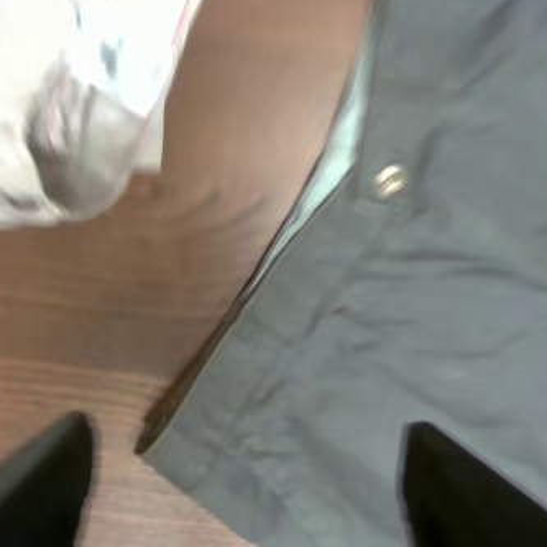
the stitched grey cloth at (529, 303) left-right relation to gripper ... right
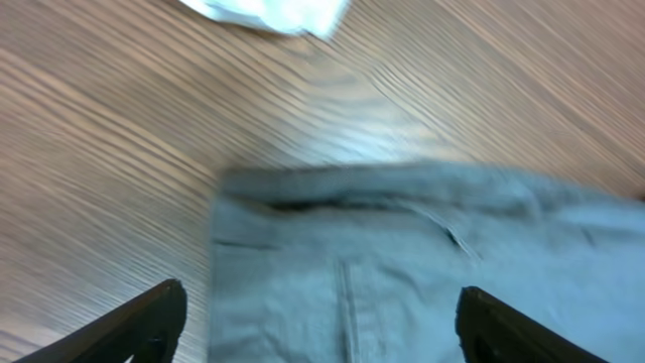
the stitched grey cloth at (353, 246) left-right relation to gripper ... right
